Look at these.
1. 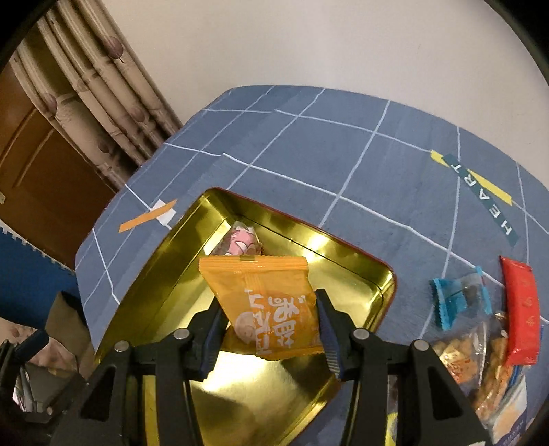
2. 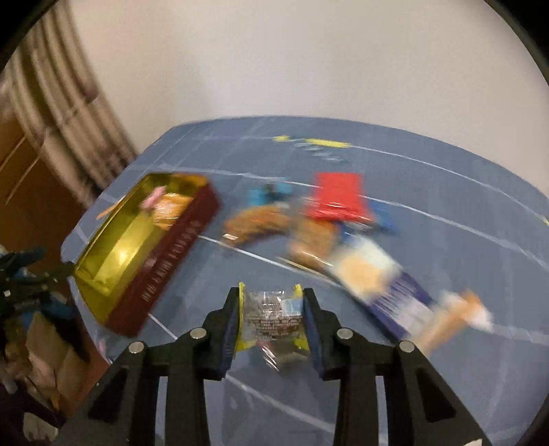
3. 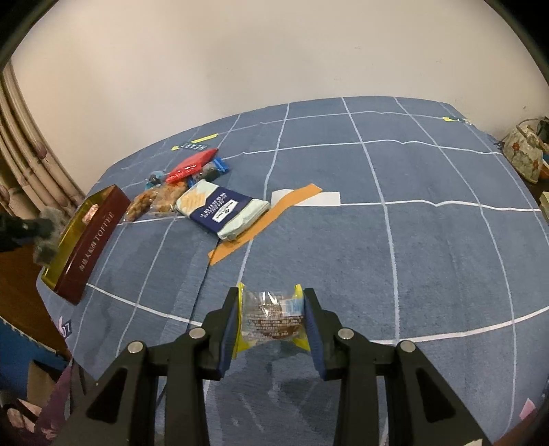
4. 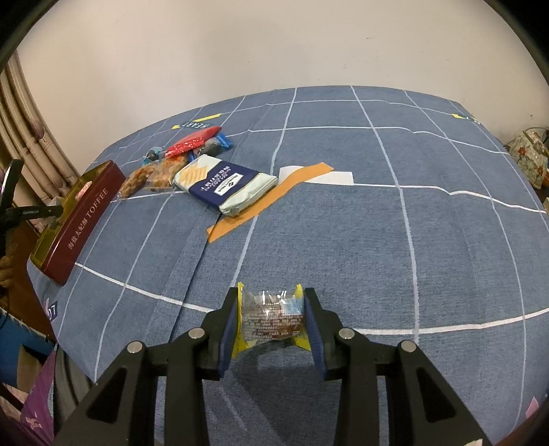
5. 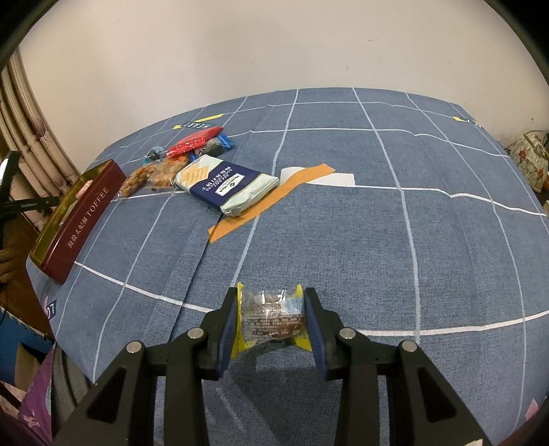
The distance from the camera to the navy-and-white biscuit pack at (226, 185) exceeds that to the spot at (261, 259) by four centimetres.
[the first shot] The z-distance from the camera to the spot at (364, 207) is nineteen centimetres.
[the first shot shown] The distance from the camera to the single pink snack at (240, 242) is seventeen centimetres.
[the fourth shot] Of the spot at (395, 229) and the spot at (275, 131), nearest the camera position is the spot at (395, 229).
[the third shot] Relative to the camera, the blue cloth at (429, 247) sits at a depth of fourteen centimetres.
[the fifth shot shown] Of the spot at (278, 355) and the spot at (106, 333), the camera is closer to the spot at (278, 355).
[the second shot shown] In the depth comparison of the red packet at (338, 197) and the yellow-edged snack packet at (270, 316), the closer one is the yellow-edged snack packet.
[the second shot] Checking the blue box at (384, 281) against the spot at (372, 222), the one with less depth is the blue box at (384, 281).
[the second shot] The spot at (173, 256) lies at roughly twenty-three centimetres from the camera.
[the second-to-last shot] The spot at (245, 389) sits ten centimetres from the camera.
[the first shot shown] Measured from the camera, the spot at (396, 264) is fifteen centimetres away.
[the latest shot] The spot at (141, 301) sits fifteen centimetres from the camera.
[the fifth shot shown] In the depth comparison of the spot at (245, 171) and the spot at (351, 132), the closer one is the spot at (245, 171).
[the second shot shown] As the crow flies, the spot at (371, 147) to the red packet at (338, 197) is seventeen centimetres.
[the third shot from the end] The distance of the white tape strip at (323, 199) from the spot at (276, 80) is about thirty-eight centimetres.
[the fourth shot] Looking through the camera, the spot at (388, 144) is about twenty-one centimetres away.
